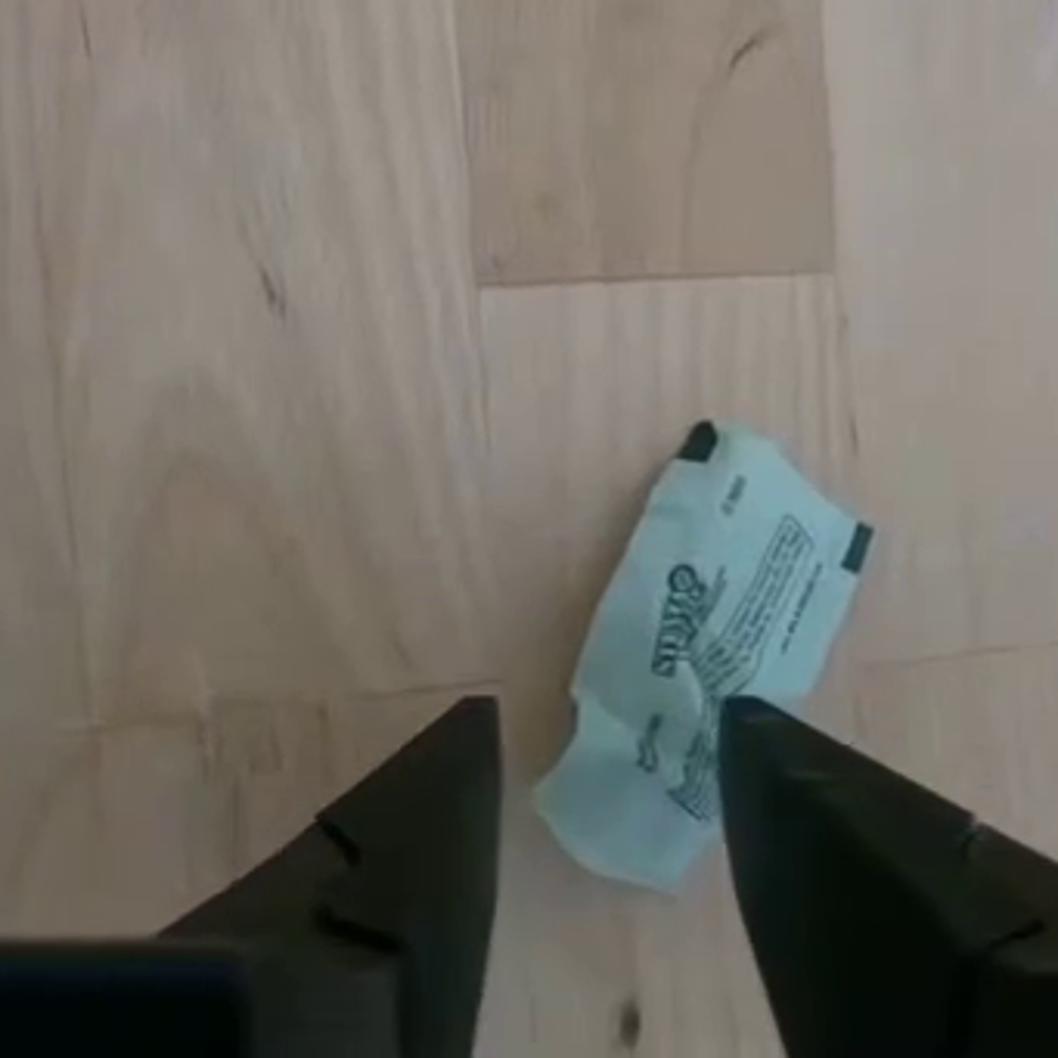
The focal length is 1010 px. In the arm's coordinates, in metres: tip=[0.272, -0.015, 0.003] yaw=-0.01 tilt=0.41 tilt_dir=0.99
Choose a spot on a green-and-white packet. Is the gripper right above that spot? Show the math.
Green-and-white packet: at (727, 600)
Spot straight below the gripper: (564, 710)
Error right in the image ≈ 0.021 m
Error up in the image ≈ 0.013 m
Image right, in the arm's axes = (cos(yaw), sin(yaw)) = (cos(-0.01), sin(-0.01)) = (1.000, -0.010)
Image up, in the arm's axes = (-sin(yaw), cos(yaw)) = (0.010, 1.000)
Move = error right × image right + error up × image up = 0.021 × (1.000, -0.010) + 0.013 × (0.010, 1.000) = (0.021, 0.013) m
New position = tip + move = (0.272, -0.015) + (0.021, 0.013) = (0.293, -0.002) m
Distance to move = √(0.021² + 0.013²) = 0.025 m
Lined up (within 0.02 m)? 0.025 ≥ 0.02, so no
